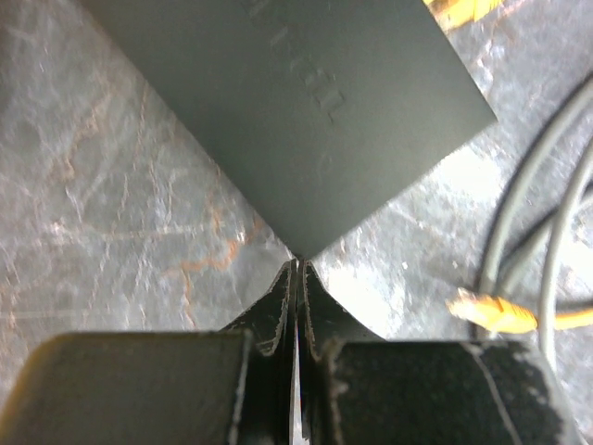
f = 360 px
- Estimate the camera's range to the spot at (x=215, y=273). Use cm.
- 18.1 cm
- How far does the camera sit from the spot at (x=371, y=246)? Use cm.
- 18.1 cm
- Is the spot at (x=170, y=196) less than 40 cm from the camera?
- yes
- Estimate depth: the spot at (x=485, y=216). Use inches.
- 7.1 in
